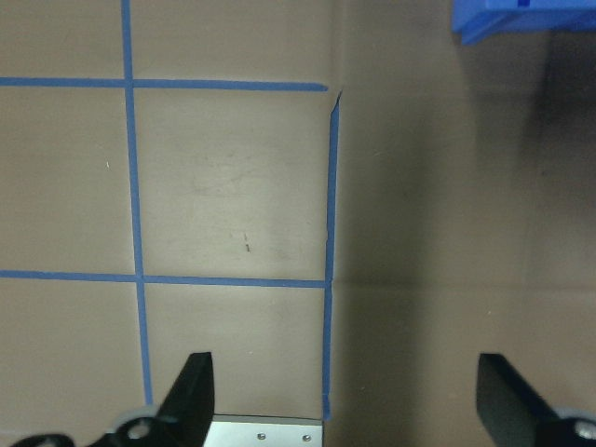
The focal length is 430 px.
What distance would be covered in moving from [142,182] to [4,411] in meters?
0.38

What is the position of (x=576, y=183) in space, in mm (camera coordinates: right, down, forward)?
(318, -46, 498)

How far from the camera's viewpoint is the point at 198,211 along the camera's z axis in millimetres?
525

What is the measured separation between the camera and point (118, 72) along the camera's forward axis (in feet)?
1.63

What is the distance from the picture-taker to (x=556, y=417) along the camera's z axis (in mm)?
104

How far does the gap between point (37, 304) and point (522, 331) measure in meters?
0.62

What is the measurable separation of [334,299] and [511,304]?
0.22 m

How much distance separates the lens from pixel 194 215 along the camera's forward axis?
0.53m

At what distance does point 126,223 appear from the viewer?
1.745 feet

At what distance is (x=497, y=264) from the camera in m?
0.52

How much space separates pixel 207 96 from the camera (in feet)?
1.64

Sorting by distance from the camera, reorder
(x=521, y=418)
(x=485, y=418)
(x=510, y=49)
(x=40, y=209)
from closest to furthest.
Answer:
(x=521, y=418)
(x=485, y=418)
(x=510, y=49)
(x=40, y=209)

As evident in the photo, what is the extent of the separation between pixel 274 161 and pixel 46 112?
0.909 feet

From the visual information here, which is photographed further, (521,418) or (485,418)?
(485,418)

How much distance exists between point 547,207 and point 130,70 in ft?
1.67

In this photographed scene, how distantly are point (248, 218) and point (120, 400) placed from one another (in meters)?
0.31

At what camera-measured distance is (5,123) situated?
51.5 cm

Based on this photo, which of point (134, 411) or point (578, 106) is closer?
point (578, 106)

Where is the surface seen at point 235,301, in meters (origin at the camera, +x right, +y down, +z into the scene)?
(-0.084, 0.098, 0.545)

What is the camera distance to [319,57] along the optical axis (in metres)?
0.48

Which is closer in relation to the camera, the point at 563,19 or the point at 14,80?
the point at 563,19

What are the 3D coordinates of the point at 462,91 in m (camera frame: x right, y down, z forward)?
(0.180, -0.149, 0.485)

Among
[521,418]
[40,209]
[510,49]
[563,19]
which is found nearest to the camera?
[521,418]
